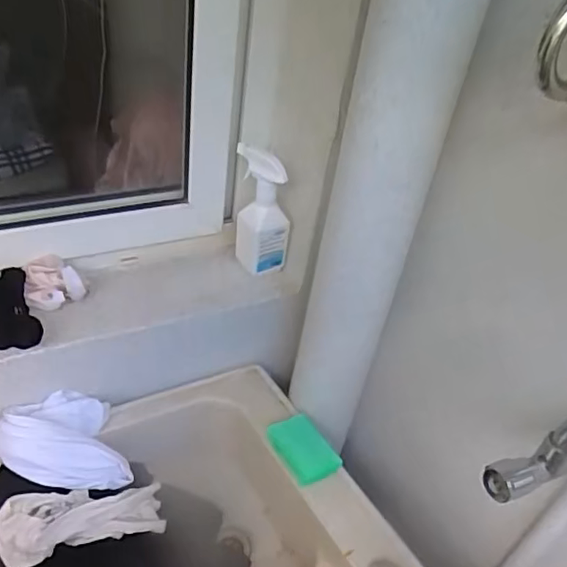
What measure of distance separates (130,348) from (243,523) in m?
0.33

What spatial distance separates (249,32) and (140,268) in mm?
393

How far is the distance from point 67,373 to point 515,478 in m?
0.58

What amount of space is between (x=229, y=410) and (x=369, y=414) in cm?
22.4

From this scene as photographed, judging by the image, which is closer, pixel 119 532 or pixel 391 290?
pixel 119 532

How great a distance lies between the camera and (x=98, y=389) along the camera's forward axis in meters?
0.82

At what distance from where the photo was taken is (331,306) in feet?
2.75

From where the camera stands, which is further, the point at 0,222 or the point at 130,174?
the point at 130,174

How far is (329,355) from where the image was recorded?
0.90m

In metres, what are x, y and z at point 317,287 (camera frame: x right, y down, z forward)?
(0.045, 0.008, 0.818)

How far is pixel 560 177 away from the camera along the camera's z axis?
2.054 feet

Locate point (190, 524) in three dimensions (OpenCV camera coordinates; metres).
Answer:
(-0.129, 0.334, 0.755)

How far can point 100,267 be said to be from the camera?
0.87m

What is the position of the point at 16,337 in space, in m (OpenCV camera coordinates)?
(-0.357, 0.070, 0.732)

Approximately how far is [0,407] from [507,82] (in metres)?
0.72

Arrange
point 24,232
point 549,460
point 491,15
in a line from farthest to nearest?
point 24,232 → point 491,15 → point 549,460

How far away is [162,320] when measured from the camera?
831 mm

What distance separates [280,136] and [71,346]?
1.470ft

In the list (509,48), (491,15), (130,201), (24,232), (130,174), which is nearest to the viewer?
(509,48)

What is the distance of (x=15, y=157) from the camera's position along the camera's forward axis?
6.088 feet

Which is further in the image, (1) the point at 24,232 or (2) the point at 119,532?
(1) the point at 24,232

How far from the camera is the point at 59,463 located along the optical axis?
0.72 m

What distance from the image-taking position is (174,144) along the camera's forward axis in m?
1.12
